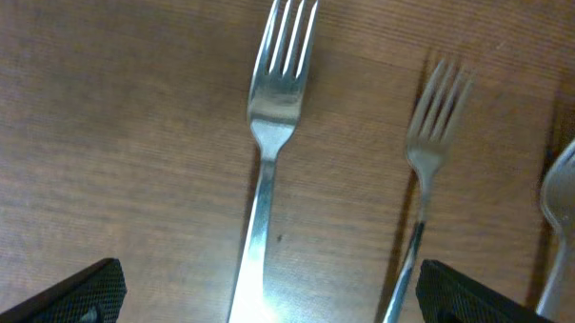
Q1. If the camera were level and pointing due north, would the fork located at column 429, row 135 be toward the west or east?
(a) east
(b) west
A1. a

Q2. Which way should the fork located at column 429, row 135 slide to reach the farther side edge of the photo, right or left?
(a) left
(b) right
A2. a

Q3. If a tag for the gripper must sit beside it facing away from the metal spoon located at column 559, row 181, should it go on the gripper's right or left side?
(a) right
(b) left
A3. b

